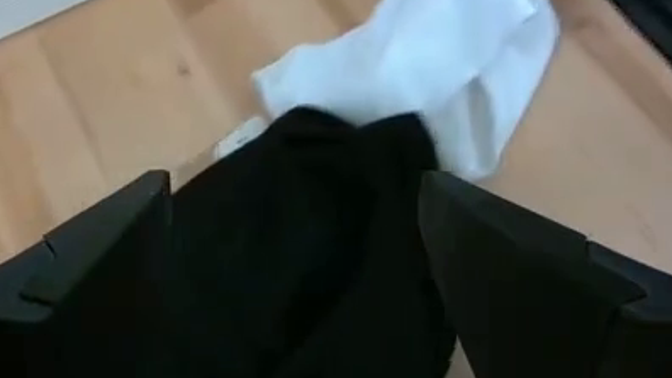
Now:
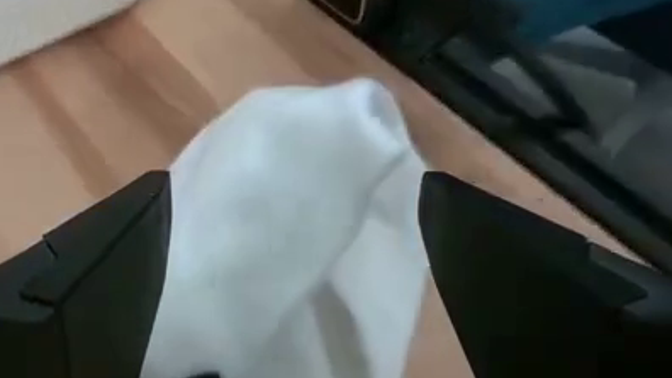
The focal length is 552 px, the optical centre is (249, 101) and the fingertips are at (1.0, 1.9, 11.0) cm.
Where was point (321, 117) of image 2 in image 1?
out of view
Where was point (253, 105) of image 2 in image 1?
out of view
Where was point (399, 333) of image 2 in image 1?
[516, 109]
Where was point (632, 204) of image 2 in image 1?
out of view
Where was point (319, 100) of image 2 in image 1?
out of view
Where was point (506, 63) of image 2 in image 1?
out of view
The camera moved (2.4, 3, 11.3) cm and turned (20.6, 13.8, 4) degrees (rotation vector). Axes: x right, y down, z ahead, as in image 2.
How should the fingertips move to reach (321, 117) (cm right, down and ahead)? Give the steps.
In image 1: out of view, so can't triangulate
Estimated depth: about 14.8 cm
Right of the camera = (x - centre x) * depth / focal length = (321 - 249) * 14.8 / 552 = 1.9 cm
Down from the camera = (y - centre y) * depth / focal length = (117 - 101) * 14.8 / 552 = 0.4 cm
From the fingertips = (right, down, depth) - fingertips = (1.9, 0.4, 14.8) - (1.0, 1.9, 11.0) = (0.9, -1.5, 3.8) cm
Between the fingers? no
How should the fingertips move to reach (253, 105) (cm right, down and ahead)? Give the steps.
In image 1: out of view, so can't triangulate
Estimated depth: about 15.7 cm
Right of the camera = (x - centre x) * depth / focal length = (253 - 249) * 15.7 / 552 = 0.1 cm
Down from the camera = (y - centre y) * depth / focal length = (105 - 101) * 15.7 / 552 = 0.1 cm
From the fingertips = (right, down, depth) - fingertips = (0.1, 0.1, 15.7) - (1.0, 1.9, 11.0) = (-0.9, -1.8, 4.7) cm
Between the fingers? no
